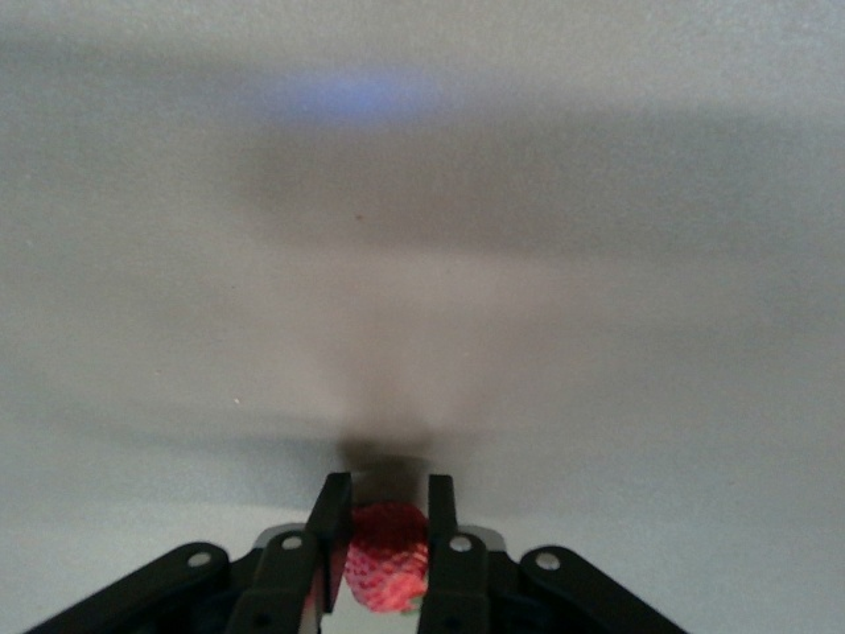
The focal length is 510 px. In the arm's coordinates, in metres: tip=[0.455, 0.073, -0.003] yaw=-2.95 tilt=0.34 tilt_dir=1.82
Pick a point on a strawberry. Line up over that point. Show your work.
Strawberry: at (388, 548)
Going straight down, the gripper lands at: (392, 505)
Gap right in the picture ~ -0.001 m
Gap up in the picture ~ 0.001 m
Picture right, in the arm's axes = (cos(yaw), sin(yaw)) = (cos(-2.95), sin(-2.95)) = (-0.982, -0.190)
Picture up, in the arm's axes = (-sin(yaw), cos(yaw)) = (0.190, -0.982)
Move = gap right * picture right + gap up * picture up = -0.001 * (-0.982, -0.190) + 0.001 * (0.190, -0.982) = (0.001, -0.001) m
New position = tip + move = (0.455, 0.073) + (0.001, -0.001) = (0.456, 0.072) m
Distance to move = sqrt(0.001**2 + (-0.001)**2) = 0.001 m
Lined up before the move (within 0.02 m)? 0.001 < 0.02, so yes
